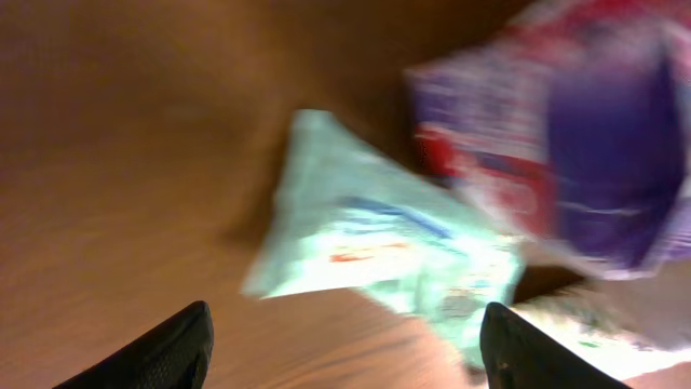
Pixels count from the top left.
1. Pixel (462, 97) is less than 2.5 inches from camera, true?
No.
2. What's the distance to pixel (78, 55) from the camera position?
15.3 centimetres.
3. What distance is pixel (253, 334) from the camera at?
18.4 centimetres.
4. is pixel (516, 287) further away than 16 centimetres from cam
Yes.
